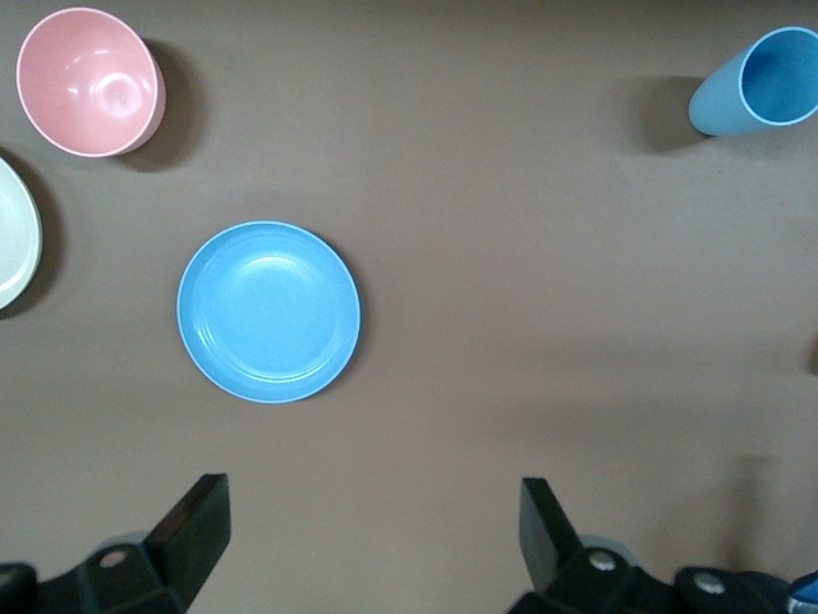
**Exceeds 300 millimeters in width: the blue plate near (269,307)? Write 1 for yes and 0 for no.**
0

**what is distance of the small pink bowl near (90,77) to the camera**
50.7 centimeters.

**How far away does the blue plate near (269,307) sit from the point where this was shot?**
54.8 centimeters from the camera.

